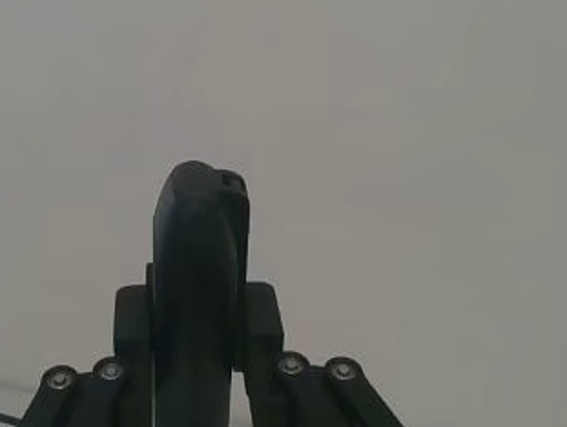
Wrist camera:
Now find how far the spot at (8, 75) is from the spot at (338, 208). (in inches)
It's about 12.1in.
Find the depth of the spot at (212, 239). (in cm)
Looks like 15.3cm.
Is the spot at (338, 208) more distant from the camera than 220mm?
yes
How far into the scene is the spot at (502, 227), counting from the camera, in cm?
Looks like 50.8cm.
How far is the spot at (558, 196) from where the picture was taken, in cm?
Depth: 49.2cm.
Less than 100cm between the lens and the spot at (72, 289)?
yes
